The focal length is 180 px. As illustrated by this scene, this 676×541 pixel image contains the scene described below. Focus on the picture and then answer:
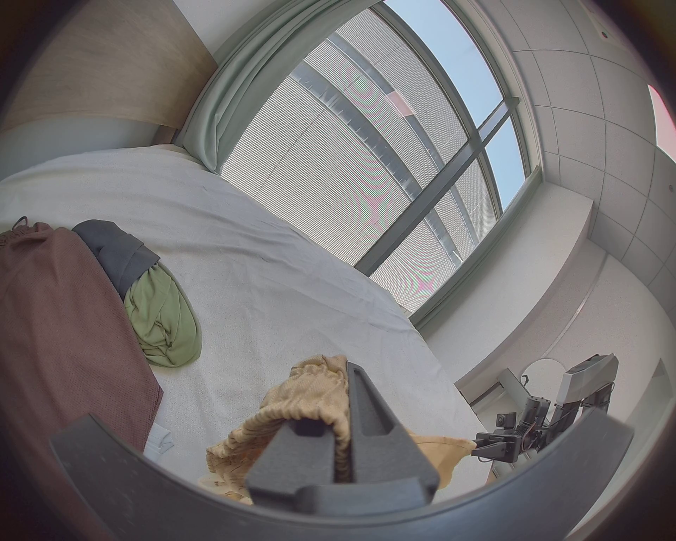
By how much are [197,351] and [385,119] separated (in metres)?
1.506

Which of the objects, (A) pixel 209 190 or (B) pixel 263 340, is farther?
(A) pixel 209 190

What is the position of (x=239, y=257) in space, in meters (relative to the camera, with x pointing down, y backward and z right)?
(-0.035, -0.444, -0.257)

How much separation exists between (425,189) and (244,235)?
1.486 meters

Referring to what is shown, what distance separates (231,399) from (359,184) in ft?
4.402

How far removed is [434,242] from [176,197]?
1.868m

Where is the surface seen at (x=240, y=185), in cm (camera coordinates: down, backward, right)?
(-51.8, -96.2, -58.7)

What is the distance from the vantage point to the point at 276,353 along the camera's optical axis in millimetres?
309

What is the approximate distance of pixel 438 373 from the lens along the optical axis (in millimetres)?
855

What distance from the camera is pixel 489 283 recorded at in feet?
5.448

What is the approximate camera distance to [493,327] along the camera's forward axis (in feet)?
4.811

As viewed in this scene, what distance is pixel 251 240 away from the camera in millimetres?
565

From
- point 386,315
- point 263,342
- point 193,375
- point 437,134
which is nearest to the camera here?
point 193,375

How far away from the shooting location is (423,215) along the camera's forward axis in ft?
4.547

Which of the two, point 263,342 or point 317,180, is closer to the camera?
point 263,342

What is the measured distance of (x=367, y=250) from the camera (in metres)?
1.580

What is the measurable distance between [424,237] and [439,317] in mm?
990

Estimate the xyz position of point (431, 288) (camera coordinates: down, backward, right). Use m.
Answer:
(0.198, -1.966, 1.090)

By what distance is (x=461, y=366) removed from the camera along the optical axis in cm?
153.1

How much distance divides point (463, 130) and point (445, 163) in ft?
1.291

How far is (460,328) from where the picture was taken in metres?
1.703

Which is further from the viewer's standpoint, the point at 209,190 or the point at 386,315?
the point at 386,315

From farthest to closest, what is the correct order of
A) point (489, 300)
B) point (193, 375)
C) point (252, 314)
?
point (489, 300) → point (252, 314) → point (193, 375)
